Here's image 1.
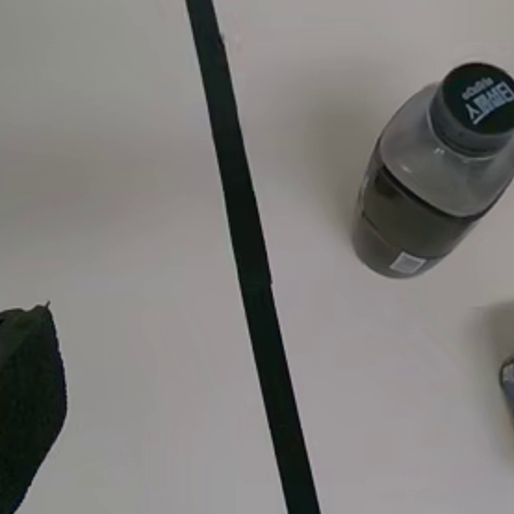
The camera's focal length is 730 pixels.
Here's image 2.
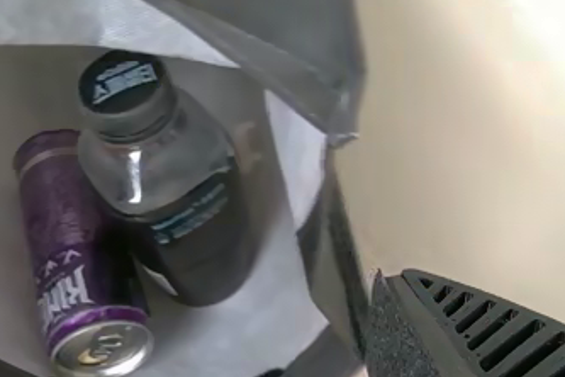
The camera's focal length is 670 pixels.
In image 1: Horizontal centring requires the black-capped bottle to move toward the left.
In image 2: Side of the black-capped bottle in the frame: left.
